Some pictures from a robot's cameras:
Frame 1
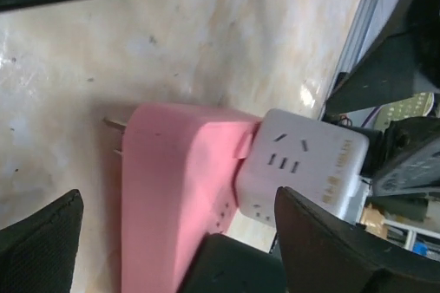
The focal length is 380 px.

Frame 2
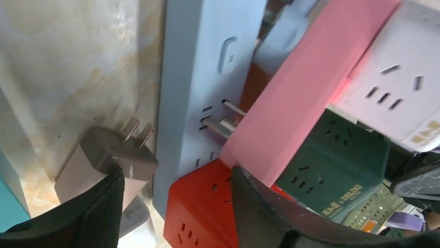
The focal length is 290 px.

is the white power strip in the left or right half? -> Right
